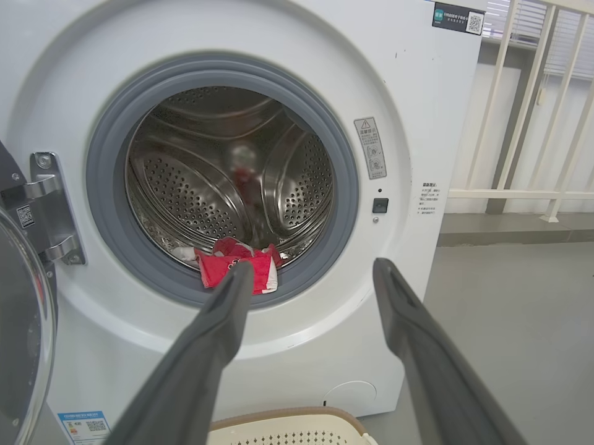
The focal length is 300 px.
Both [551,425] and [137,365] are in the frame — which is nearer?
[137,365]

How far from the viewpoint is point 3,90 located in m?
0.307

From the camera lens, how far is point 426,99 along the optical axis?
360mm

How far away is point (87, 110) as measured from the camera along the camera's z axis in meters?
0.340

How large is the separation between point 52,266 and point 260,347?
291 mm

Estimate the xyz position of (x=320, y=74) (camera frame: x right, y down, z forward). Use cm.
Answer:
(2.8, -16.9, 35.3)

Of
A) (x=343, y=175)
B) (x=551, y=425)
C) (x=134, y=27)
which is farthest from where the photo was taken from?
(x=551, y=425)

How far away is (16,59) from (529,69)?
189.3 cm

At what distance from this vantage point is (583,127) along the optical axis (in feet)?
4.658

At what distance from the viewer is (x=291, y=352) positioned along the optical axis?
47.6 centimetres

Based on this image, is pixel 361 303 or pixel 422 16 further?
pixel 361 303

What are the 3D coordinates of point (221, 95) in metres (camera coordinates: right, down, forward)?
(-0.156, -0.265, 0.659)

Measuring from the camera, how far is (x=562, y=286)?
1061mm

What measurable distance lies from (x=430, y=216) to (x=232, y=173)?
18.95 inches

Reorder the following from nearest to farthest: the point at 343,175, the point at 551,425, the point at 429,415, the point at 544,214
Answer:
the point at 429,415 < the point at 343,175 < the point at 551,425 < the point at 544,214

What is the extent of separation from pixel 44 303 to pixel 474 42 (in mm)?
499

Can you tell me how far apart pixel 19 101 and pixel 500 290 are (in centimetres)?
130.3

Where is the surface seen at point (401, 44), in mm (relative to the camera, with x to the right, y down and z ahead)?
(117, -200, 336)

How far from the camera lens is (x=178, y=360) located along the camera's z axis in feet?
0.225

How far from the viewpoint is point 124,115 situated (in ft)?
1.127

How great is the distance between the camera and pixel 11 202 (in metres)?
0.303

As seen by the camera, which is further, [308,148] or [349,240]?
[308,148]

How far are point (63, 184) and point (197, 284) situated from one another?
0.202m
